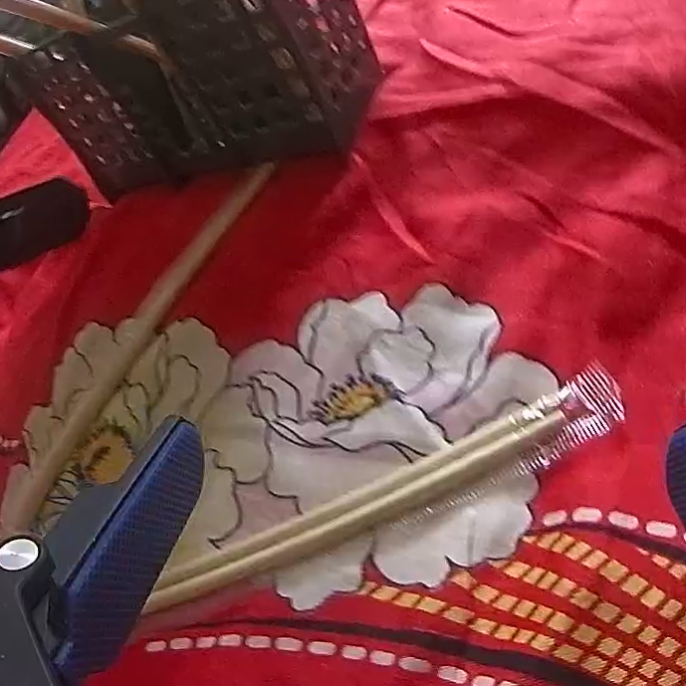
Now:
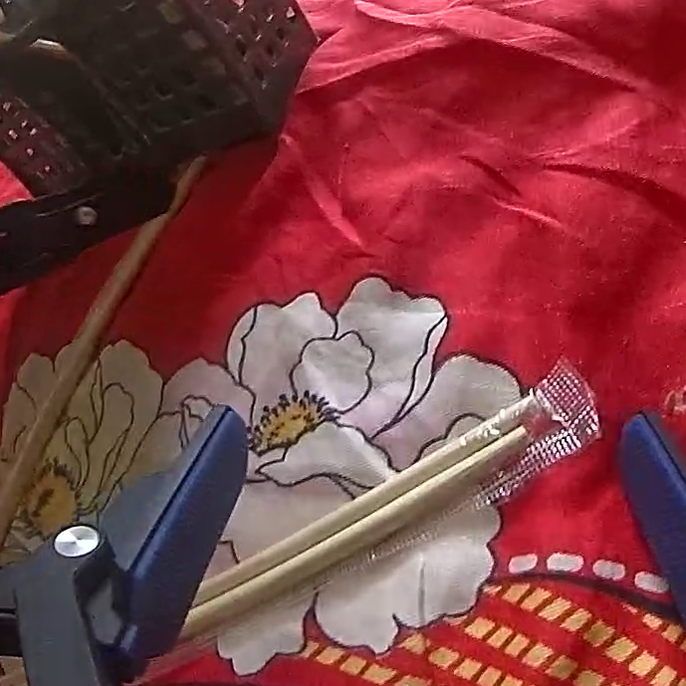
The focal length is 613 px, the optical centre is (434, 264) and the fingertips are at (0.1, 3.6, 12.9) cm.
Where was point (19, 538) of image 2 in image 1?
[68, 489]
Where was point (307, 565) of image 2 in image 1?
[368, 516]
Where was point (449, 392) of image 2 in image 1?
[500, 381]
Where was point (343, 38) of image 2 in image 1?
[411, 75]
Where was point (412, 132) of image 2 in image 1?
[474, 167]
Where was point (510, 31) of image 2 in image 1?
[565, 90]
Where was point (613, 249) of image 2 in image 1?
[641, 278]
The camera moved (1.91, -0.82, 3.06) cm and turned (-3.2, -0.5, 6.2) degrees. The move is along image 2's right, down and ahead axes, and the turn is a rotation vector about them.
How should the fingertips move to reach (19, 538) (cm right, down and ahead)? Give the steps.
Match in image 1: (68, 489)
Lens distortion: too large to triangulate
Depth by eye: about 15.8 cm
Right of the camera: about -14.2 cm
Down from the camera: about 9.4 cm
Offset = (right, down, depth) - fingertips = (-14.2, 9.4, 15.8) - (0.1, 3.6, 12.9) = (-14.3, 5.8, 2.9) cm
Is that point where the fingertips would close? no
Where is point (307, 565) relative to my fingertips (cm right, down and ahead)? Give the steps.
Match in image 1: (368, 516)
Lens distortion: too large to triangulate
Depth by eye: about 12.1 cm
Right of the camera: about -2.8 cm
Down from the camera: about 6.6 cm
Offset = (right, down, depth) - fingertips = (-2.8, 6.6, 12.1) - (0.1, 3.6, 12.9) = (-2.9, 3.0, -0.8) cm
Is that point where the fingertips would close? no
